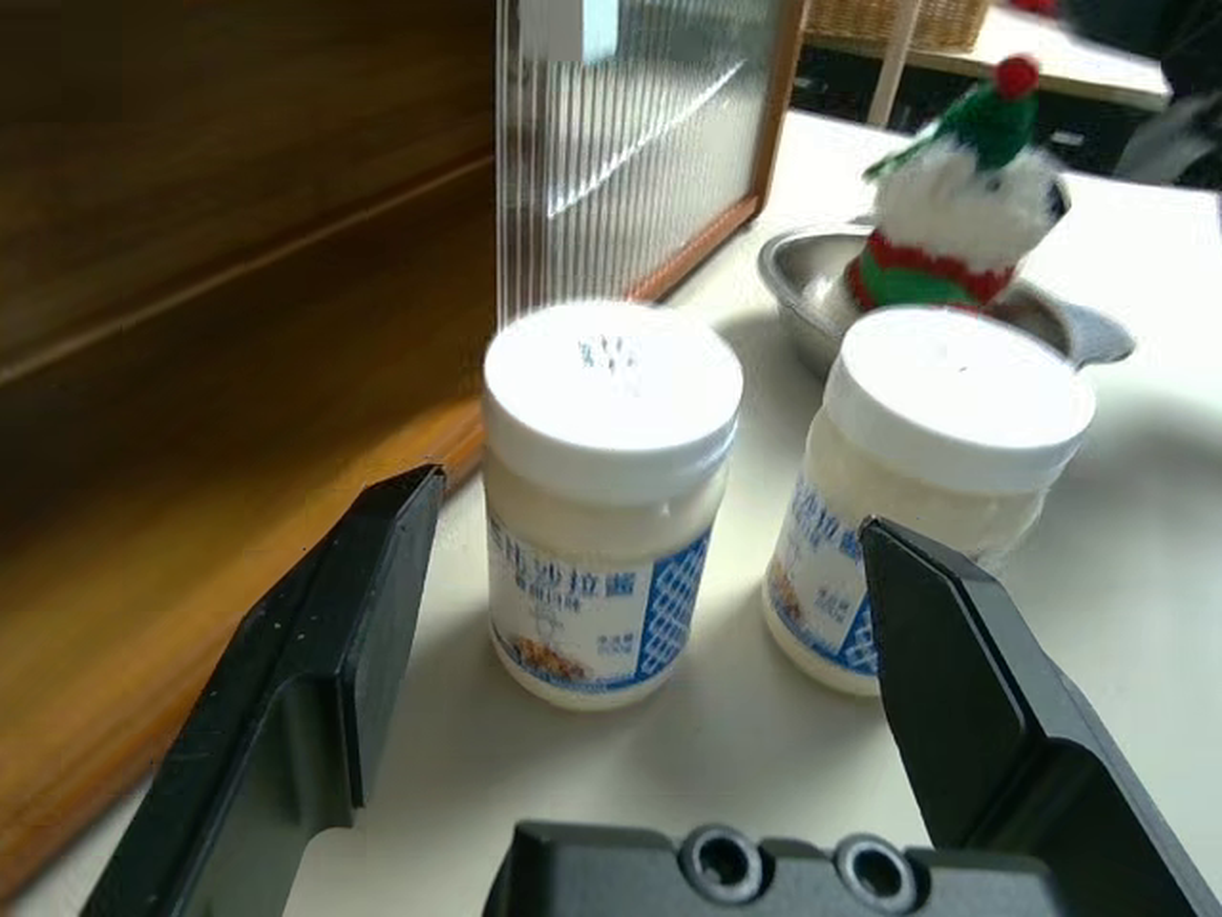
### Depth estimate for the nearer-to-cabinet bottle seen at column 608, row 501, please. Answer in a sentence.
The nearer-to-cabinet bottle seen at column 608, row 501 lies at roughly 15.3 cm from the camera.

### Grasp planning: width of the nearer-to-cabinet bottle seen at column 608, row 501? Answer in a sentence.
Edge to edge, the nearer-to-cabinet bottle seen at column 608, row 501 spans 5.2 cm.

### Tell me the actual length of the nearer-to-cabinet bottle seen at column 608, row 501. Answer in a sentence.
The estimate for the length of the nearer-to-cabinet bottle seen at column 608, row 501 is 10.3 cm.

